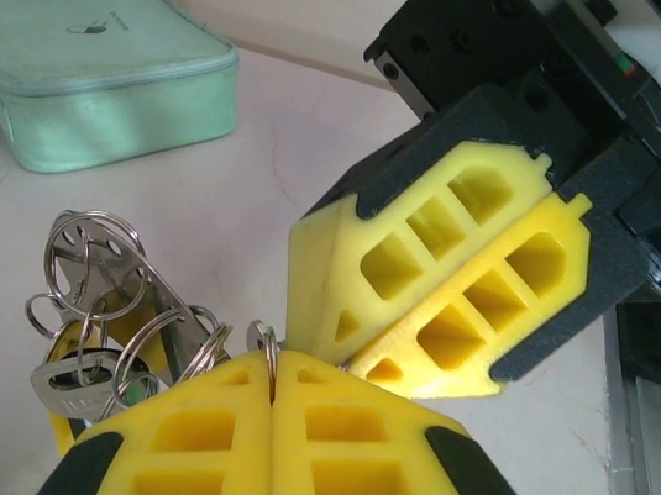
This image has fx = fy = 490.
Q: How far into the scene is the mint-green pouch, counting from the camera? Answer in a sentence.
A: The camera is 40.1 cm from the mint-green pouch.
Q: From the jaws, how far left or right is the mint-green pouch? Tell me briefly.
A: 14.4 cm to the left, more or less.
